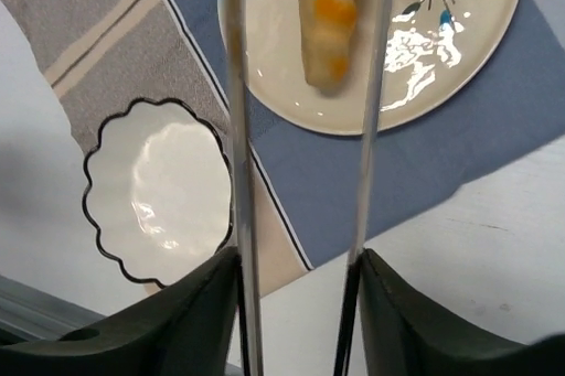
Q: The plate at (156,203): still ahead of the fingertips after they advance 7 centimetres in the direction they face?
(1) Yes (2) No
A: 1
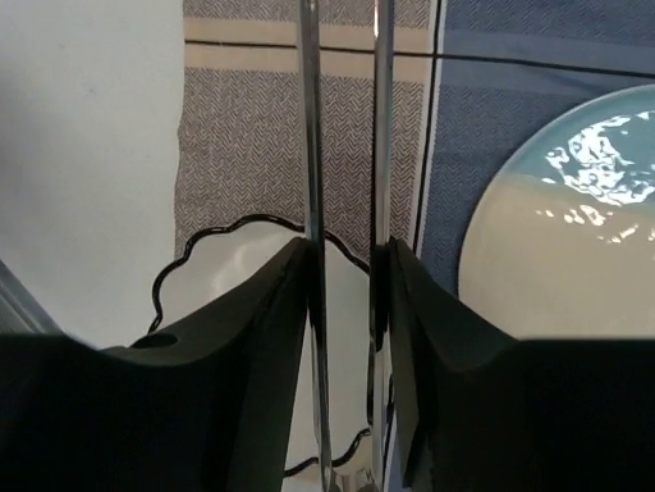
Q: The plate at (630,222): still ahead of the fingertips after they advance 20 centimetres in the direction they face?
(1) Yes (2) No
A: 2
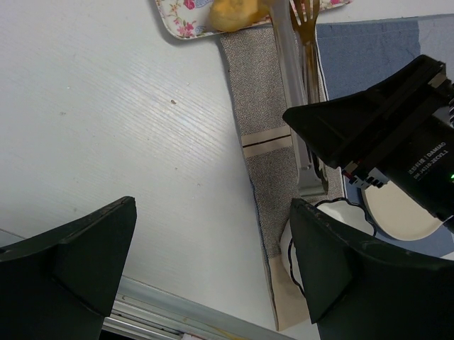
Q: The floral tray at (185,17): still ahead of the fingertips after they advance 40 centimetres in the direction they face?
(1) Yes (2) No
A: 2
